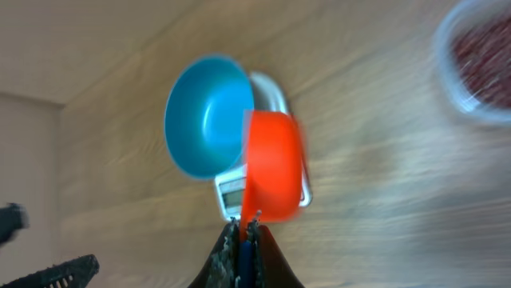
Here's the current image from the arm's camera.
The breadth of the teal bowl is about 12cm.
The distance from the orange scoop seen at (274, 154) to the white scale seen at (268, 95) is 27cm.
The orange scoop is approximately 2cm in width.
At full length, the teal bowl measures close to 17cm.
